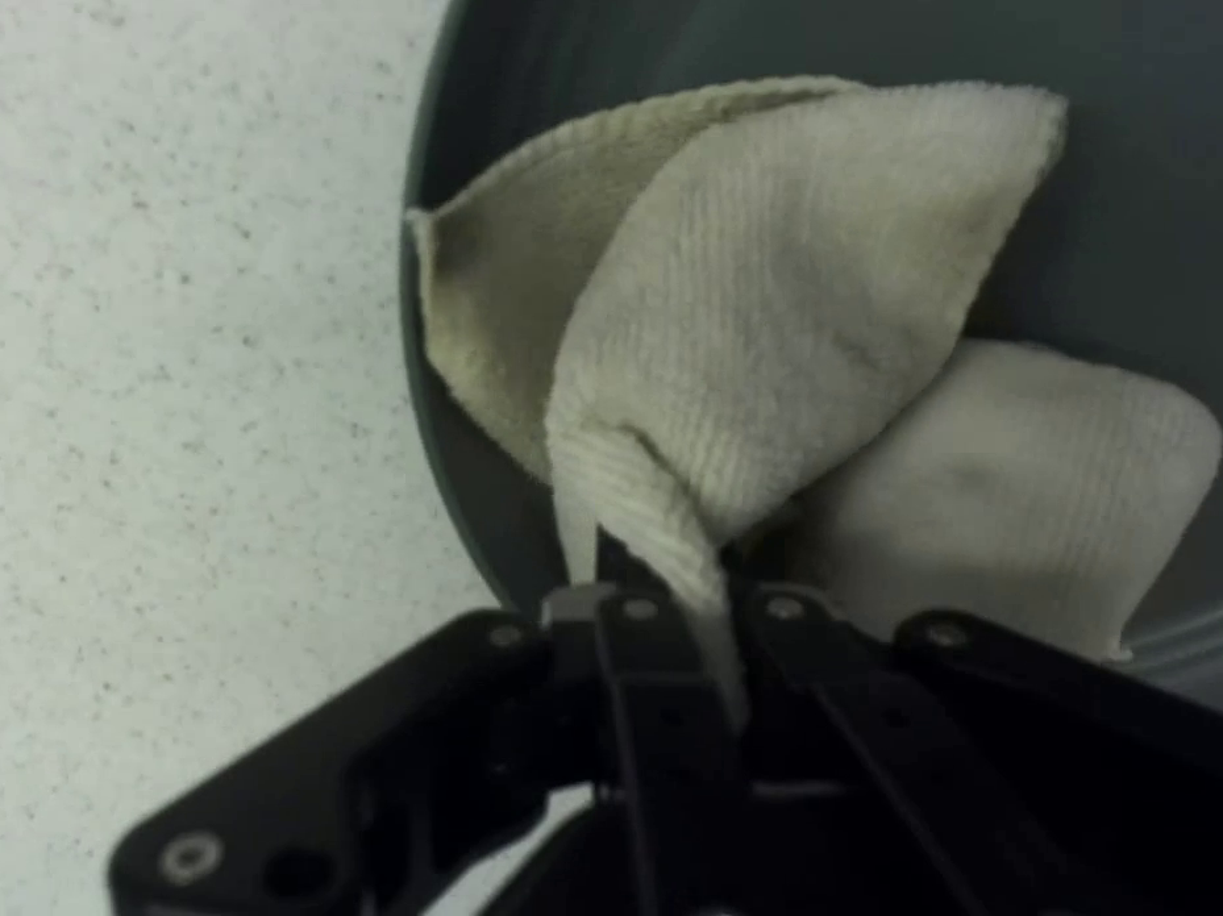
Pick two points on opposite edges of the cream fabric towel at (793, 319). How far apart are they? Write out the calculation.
Real span ≈ 6.0 cm
Opposite edges: (631, 209), (909, 399)
Apparent span = √((909 − 631)² + (399 − 209)²) = 337 px
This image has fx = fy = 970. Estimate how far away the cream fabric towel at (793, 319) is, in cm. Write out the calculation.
Distance = focal length × real span / apparent span = 970 × 6.0 / 337 = 17.3 cm
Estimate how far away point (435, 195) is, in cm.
17.4
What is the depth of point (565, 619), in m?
0.135
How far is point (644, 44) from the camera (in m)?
0.176
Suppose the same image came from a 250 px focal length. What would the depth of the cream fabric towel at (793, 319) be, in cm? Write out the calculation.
Distance = focal length × real span / apparent span = 250 × 6.0 / 337 = 4.5 cm
